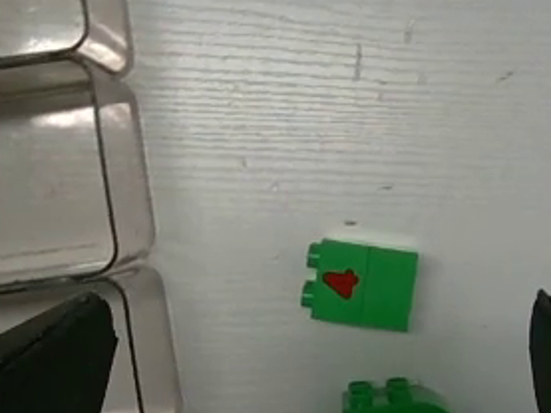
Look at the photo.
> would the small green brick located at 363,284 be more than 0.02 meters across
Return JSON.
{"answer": true}
